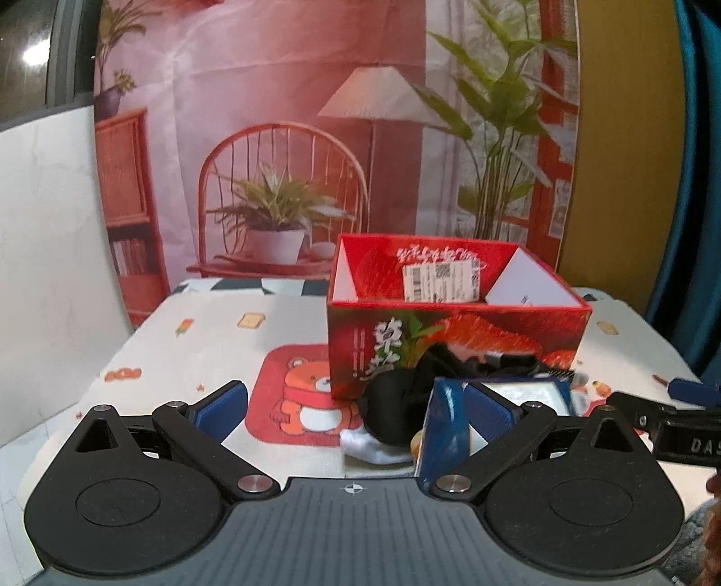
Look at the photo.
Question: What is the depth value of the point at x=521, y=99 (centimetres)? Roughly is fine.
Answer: 60 centimetres.

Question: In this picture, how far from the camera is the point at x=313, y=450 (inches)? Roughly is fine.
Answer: 13 inches.

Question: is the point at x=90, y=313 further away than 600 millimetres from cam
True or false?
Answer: True.

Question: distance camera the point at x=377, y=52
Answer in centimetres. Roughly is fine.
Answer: 58 centimetres.

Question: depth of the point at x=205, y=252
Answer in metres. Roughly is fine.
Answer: 0.82 metres.

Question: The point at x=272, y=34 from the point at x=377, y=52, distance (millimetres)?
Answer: 238 millimetres.

